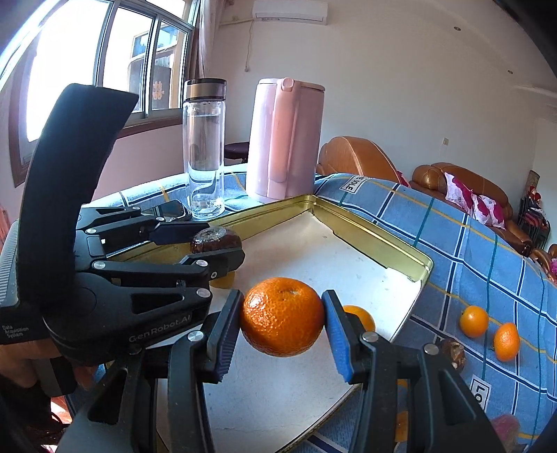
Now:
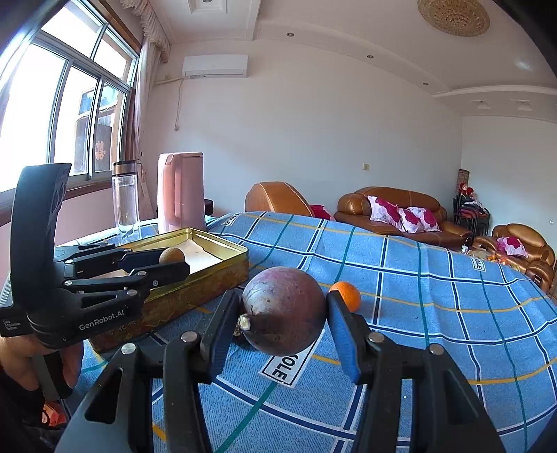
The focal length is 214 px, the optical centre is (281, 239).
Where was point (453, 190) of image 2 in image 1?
[521, 190]
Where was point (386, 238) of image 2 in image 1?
[523, 259]
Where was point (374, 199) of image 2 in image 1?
[451, 177]
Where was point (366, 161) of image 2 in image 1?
[446, 136]
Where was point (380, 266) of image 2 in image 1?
[517, 293]
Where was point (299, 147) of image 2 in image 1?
[381, 106]
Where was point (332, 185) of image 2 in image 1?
[410, 152]
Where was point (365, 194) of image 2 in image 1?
[442, 169]
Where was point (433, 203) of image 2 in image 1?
[503, 198]
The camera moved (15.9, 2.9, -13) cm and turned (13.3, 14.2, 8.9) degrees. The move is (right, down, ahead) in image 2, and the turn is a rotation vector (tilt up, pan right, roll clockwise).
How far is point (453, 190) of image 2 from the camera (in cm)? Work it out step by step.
In image 1: (521, 190)
Lens distortion: too large to triangulate
Estimated depth ≈ 313.0 cm
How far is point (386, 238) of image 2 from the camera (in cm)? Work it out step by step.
In image 1: (523, 259)
Lens distortion: too large to triangulate
Estimated depth ≈ 40.5 cm
